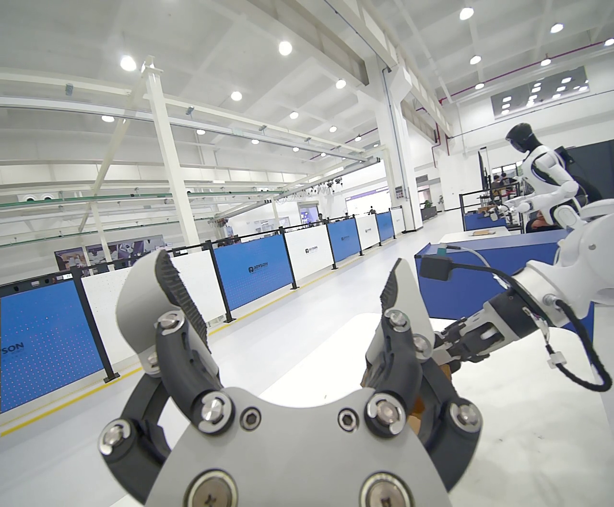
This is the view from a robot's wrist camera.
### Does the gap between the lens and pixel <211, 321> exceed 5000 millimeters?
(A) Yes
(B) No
B

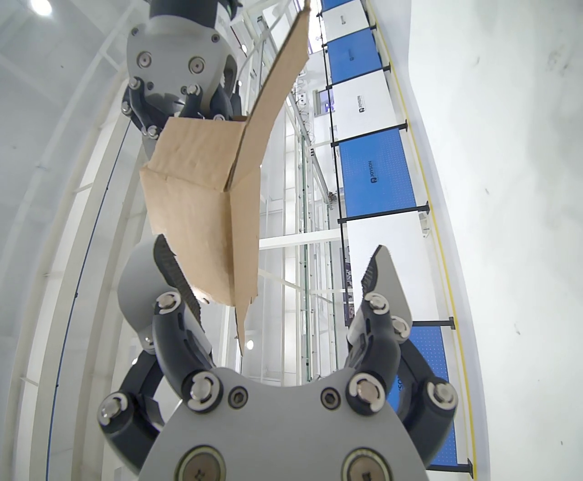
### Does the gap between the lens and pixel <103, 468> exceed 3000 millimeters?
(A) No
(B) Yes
B

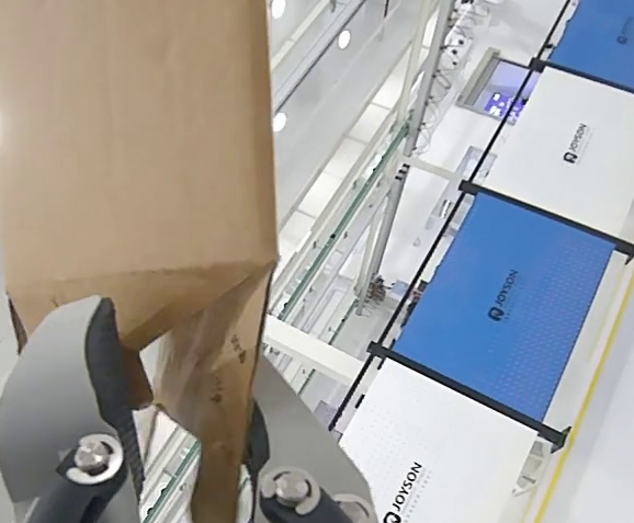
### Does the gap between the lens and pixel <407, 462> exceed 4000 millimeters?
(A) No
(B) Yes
A

